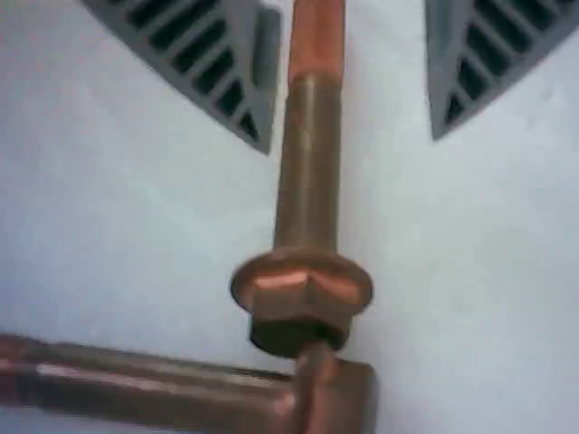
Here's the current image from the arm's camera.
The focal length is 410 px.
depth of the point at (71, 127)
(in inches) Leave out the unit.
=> 5.4
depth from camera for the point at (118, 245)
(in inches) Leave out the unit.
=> 6.3
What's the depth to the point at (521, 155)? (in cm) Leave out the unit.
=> 16.0
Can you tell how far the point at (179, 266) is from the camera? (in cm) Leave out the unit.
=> 16.9
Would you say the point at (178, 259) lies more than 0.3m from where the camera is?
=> No
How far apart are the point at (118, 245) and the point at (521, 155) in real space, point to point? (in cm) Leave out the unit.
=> 16.0
